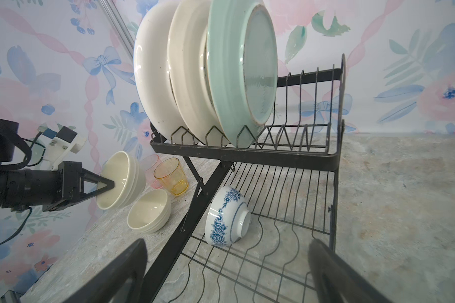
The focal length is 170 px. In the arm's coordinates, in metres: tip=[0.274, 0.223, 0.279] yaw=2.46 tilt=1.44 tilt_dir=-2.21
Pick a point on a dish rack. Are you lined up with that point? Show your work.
Dish rack: pixel (267, 274)
Going straight down, the gripper lands: below the picture
Offset right in the picture ≈ -0.007 m
Offset up in the picture ≈ 0.086 m
Picture right, in the arm's axes = (cos(yaw), sin(yaw)) = (cos(2.46), sin(2.46)) = (-0.777, 0.630)
Picture up, in the arm's axes = (-sin(yaw), cos(yaw)) = (-0.630, -0.777)
Move = offset right × picture right + offset up × picture up = -0.007 × (-0.777, 0.630) + 0.086 × (-0.630, -0.777) = (-0.049, -0.071) m
Goal = tip + move = (0.274, 0.223) + (-0.049, -0.071) = (0.225, 0.152) m
Length of the move = √((-0.049)² + (-0.071)²) = 0.086 m
Lined up (within 0.02 m)? 0.086 ≥ 0.02, so no
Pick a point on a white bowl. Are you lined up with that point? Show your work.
White bowl: pixel (228, 220)
Going straight down, the gripper lands: below the picture
Offset right in the picture ≈ -0.047 m
Offset up in the picture ≈ 0.131 m
Picture right, in the arm's axes = (cos(yaw), sin(yaw)) = (cos(2.46), sin(2.46)) = (-0.777, 0.630)
Picture up, in the arm's axes = (-sin(yaw), cos(yaw)) = (-0.630, -0.777)
Move = offset right × picture right + offset up × picture up = -0.047 × (-0.777, 0.630) + 0.131 × (-0.630, -0.777) = (-0.046, -0.131) m
Goal = tip + move = (0.274, 0.223) + (-0.046, -0.131) = (0.228, 0.092) m
Length of the move = √((-0.046)² + (-0.131)²) = 0.139 m
Lined up (within 0.02 m)? 0.139 ≥ 0.02, so no
